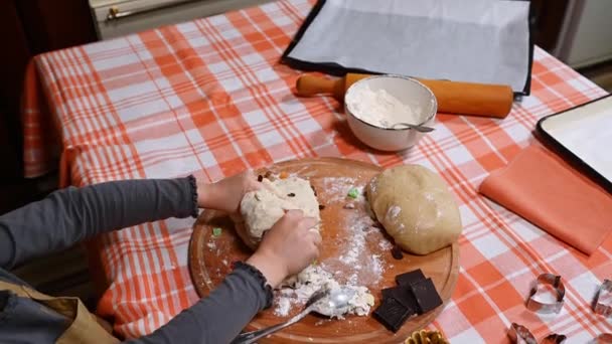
direct distance the metal spoon at (x=414, y=127)–the wooden rolling pin at (x=441, y=90): 0.13m
spatial distance the spot at (x=533, y=195) to the ball of dough at (x=415, y=208): 0.20m
the chocolate square at (x=391, y=314)–the metal cookie cutter at (x=547, y=306) distance: 0.21m
further back: the metal cookie cutter at (x=547, y=306) or the white ceramic bowl: The white ceramic bowl
distance camera to the metal spoon at (x=414, y=127): 1.30m
